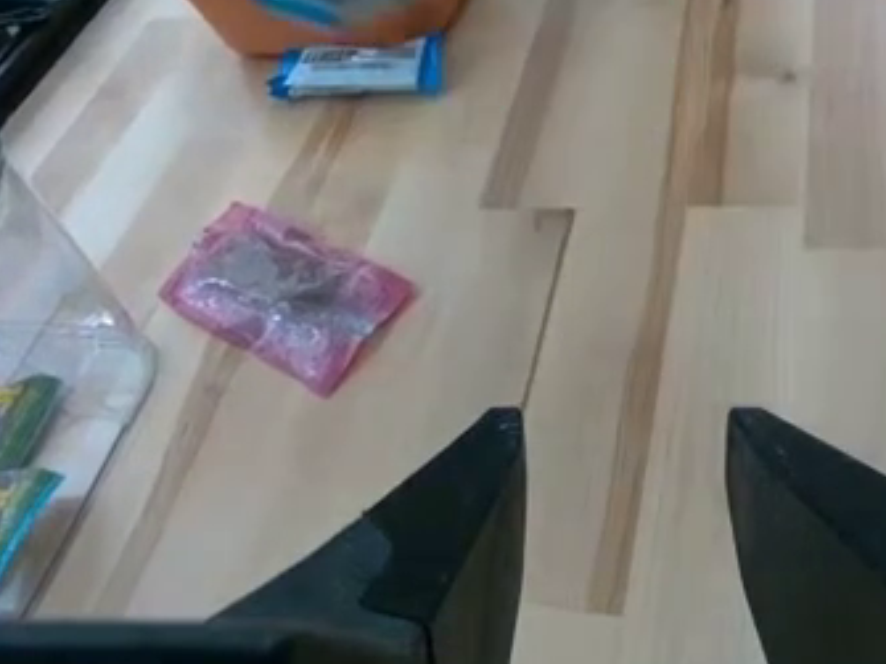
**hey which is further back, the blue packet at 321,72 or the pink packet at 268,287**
blue packet

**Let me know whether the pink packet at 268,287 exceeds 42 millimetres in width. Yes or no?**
Yes.

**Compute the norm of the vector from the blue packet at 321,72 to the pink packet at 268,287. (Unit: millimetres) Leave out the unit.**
125

